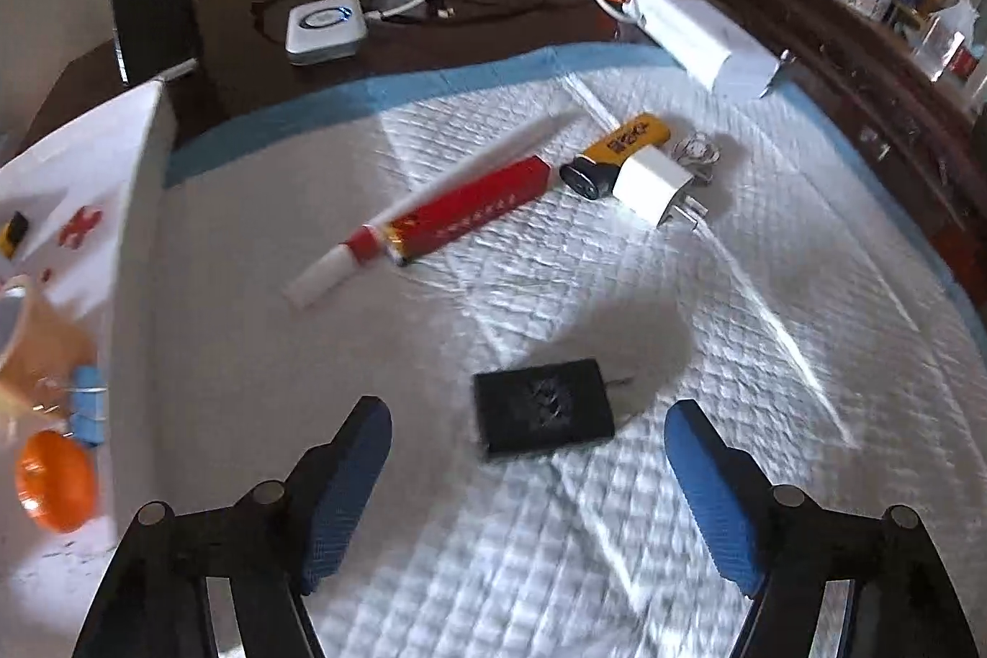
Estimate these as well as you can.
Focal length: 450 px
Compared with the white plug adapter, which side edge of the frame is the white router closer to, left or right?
Left.

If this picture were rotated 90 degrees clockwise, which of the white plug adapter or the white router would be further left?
The white plug adapter.

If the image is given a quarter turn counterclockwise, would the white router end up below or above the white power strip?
Below.

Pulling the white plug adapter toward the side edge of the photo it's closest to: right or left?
Right.

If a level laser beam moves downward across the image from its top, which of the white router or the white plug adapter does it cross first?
The white router.

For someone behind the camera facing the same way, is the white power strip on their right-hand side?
Yes.

